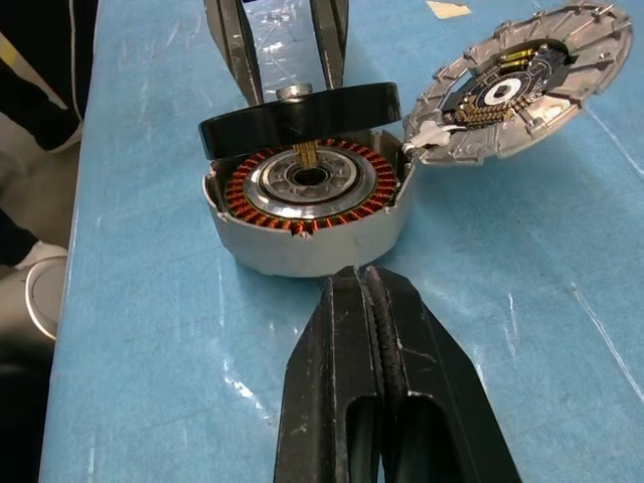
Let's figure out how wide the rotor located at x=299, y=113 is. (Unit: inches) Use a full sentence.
A grasp on the rotor located at x=299, y=113 requires a jaw opening of about 0.5 in.
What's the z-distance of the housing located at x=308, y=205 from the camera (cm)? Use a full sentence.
Measured from the camera, the housing located at x=308, y=205 is 15.8 cm away.
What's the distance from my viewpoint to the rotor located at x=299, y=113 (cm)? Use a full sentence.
In this image, the depth of the rotor located at x=299, y=113 is roughly 12.4 cm.
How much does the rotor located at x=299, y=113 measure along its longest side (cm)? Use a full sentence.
The span of the rotor located at x=299, y=113 along its longest direction is 7.1 cm.
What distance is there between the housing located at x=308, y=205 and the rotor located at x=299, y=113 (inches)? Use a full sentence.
The rotor located at x=299, y=113 lies at a distance from the housing located at x=308, y=205 of about 1.7 in.
